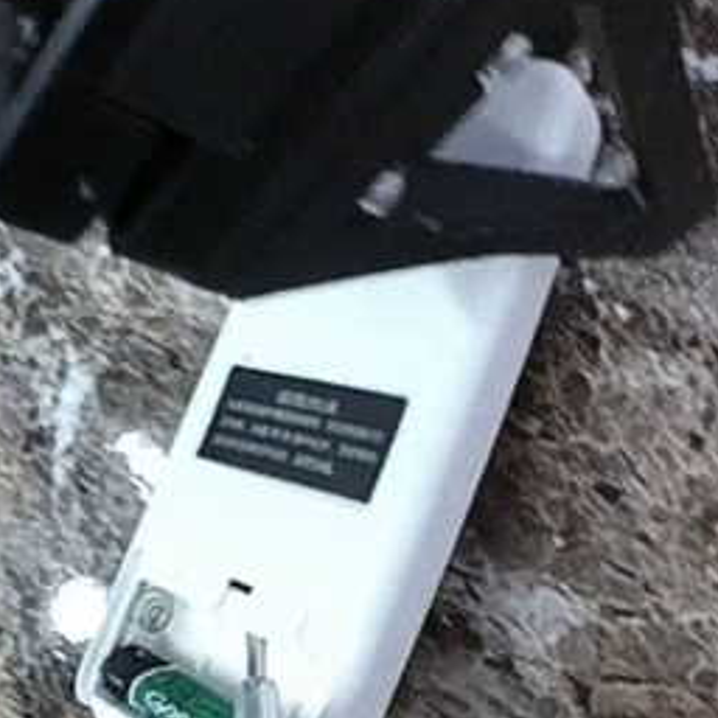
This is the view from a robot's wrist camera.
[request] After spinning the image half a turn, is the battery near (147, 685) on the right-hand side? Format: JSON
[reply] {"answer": "yes"}
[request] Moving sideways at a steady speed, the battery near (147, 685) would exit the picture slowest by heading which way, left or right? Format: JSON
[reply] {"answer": "right"}
